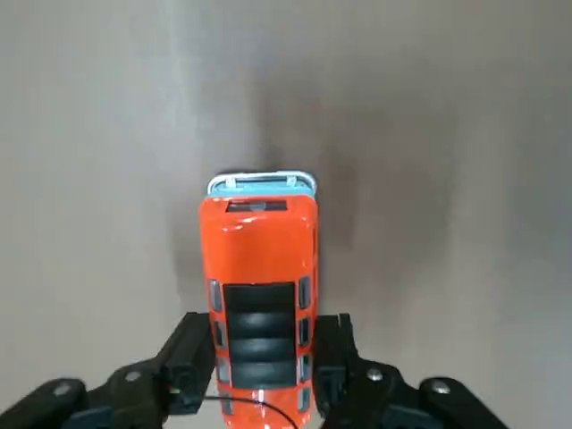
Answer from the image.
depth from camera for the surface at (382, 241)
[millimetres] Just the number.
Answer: 186
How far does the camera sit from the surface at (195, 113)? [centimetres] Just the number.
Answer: 16.3
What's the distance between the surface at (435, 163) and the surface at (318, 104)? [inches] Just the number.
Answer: 2.6
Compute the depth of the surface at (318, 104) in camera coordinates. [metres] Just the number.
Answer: 0.164
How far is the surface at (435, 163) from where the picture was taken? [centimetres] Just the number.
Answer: 17.5
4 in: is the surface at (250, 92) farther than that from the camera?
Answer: yes
